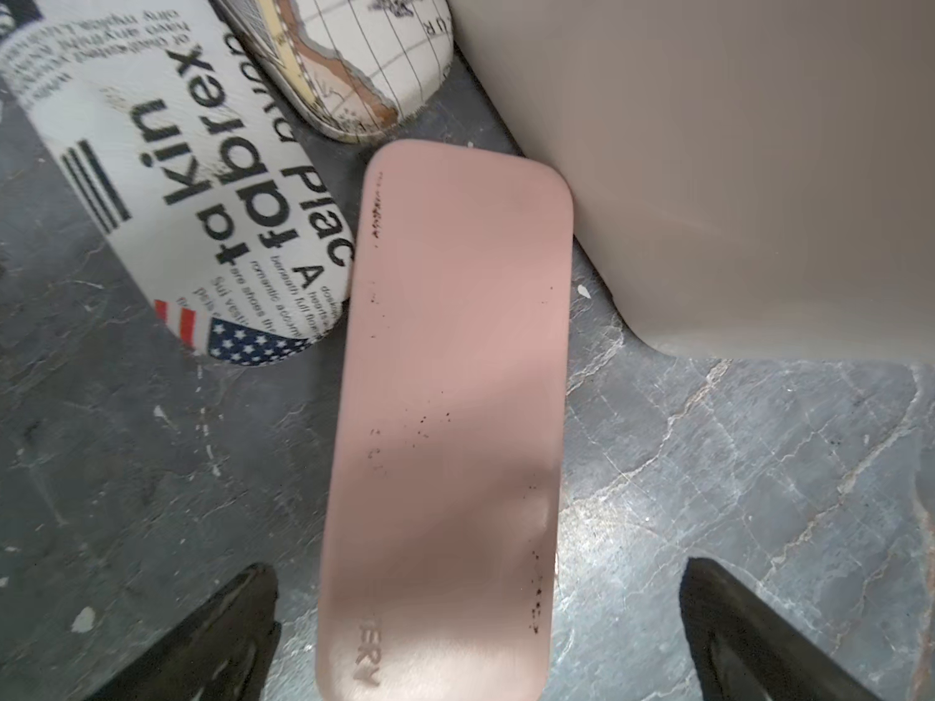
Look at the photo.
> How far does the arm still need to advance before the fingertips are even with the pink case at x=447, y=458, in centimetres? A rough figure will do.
4 cm
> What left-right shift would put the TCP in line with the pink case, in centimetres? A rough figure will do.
1 cm left
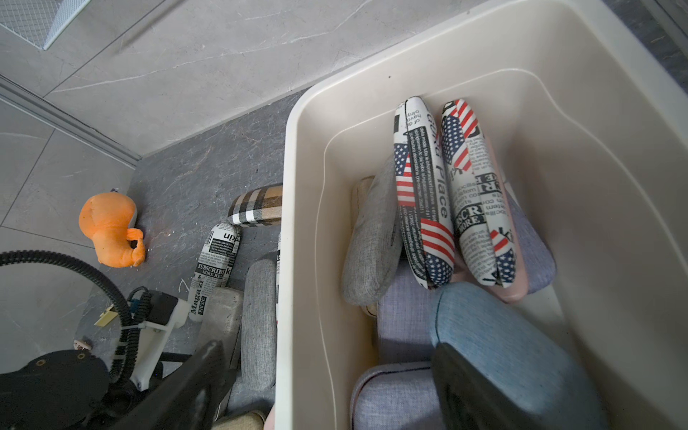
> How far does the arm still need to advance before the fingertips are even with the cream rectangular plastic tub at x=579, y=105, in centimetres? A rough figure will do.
11 cm
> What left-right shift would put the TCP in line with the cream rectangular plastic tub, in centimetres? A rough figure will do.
17 cm right
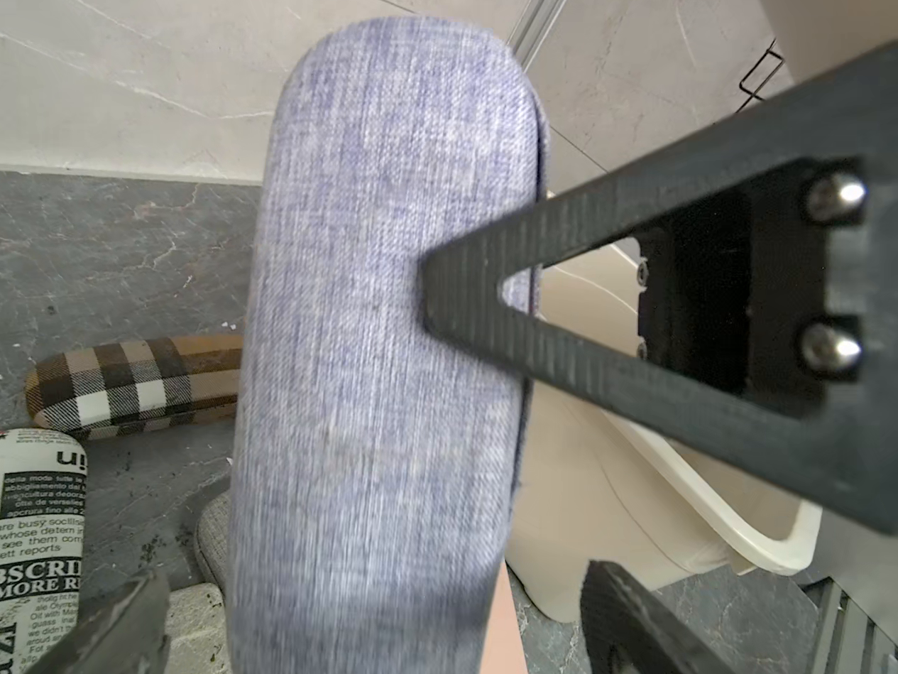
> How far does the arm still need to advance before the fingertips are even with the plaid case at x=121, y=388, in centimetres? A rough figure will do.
19 cm
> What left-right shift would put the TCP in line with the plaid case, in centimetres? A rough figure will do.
16 cm left
